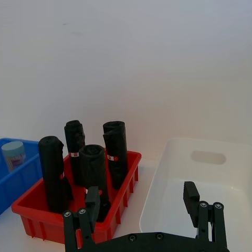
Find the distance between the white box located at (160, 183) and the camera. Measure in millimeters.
412 mm

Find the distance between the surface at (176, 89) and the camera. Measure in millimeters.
516 mm

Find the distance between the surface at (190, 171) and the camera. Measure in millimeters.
496 mm

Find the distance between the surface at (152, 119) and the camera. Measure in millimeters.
570 mm

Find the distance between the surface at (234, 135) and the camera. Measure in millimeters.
512 mm

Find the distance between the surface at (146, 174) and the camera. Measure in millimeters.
550 mm

